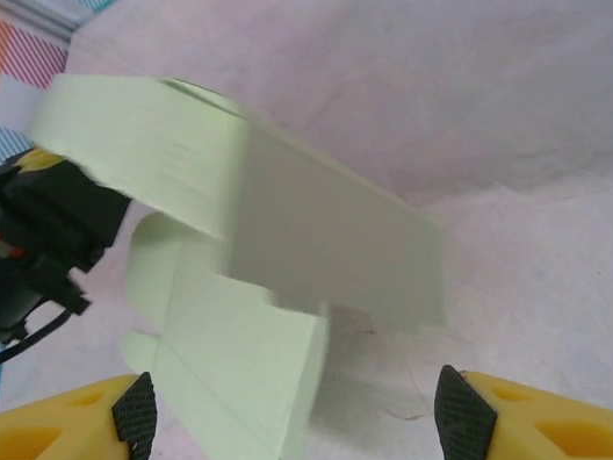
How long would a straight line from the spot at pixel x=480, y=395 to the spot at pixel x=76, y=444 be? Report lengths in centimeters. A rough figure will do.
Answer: I get 6 cm.
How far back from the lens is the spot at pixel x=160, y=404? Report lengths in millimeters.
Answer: The spot at pixel x=160, y=404 sits about 404 mm away.
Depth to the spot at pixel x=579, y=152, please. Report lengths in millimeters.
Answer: It's about 231 mm away.
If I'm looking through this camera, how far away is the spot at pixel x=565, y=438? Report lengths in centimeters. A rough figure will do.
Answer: About 7 cm.
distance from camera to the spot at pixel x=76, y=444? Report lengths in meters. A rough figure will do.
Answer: The depth is 0.06 m.
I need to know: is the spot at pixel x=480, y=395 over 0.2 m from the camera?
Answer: no
